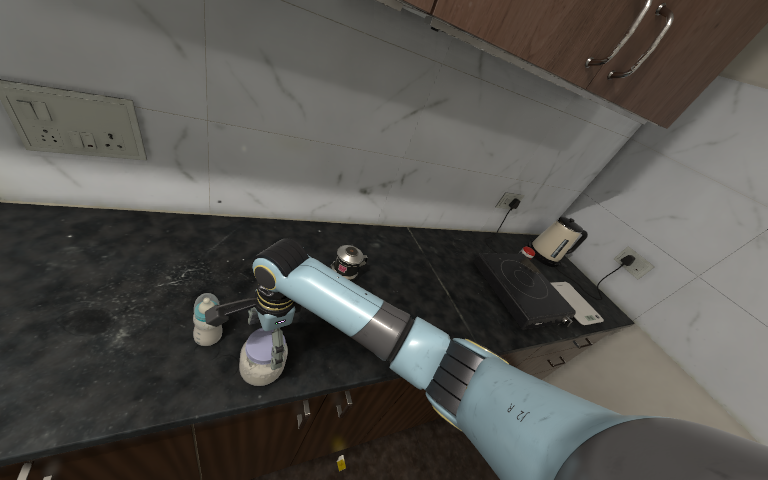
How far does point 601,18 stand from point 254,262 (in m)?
0.795

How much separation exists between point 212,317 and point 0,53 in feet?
2.301

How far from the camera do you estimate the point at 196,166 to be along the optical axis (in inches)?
32.69

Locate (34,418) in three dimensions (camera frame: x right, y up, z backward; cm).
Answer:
(-57.5, -29.3, -47.4)

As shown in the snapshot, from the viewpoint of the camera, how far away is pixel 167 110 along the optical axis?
71.8 centimetres

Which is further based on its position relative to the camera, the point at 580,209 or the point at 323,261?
the point at 580,209

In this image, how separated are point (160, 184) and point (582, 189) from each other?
6.119 feet

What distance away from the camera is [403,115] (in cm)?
93.0

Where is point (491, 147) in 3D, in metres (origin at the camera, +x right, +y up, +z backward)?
(0.426, 0.367, -1.143)

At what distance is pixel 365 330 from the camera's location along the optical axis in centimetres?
39.0

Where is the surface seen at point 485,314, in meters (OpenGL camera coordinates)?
(0.366, -0.268, -1.038)

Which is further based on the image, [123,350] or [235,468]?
[235,468]

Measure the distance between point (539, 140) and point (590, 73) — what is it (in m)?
0.580

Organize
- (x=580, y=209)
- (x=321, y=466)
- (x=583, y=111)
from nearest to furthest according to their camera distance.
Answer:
(x=583, y=111), (x=321, y=466), (x=580, y=209)

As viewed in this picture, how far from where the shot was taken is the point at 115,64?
0.631m

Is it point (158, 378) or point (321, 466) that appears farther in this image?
point (321, 466)

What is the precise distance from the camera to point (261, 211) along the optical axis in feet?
3.286

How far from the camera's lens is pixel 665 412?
1249mm

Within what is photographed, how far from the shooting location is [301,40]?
27.92 inches

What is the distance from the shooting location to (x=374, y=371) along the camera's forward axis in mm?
734

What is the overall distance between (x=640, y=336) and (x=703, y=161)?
79.0 centimetres

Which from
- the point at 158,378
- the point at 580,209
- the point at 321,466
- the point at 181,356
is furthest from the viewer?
the point at 580,209

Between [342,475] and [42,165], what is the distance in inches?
58.13
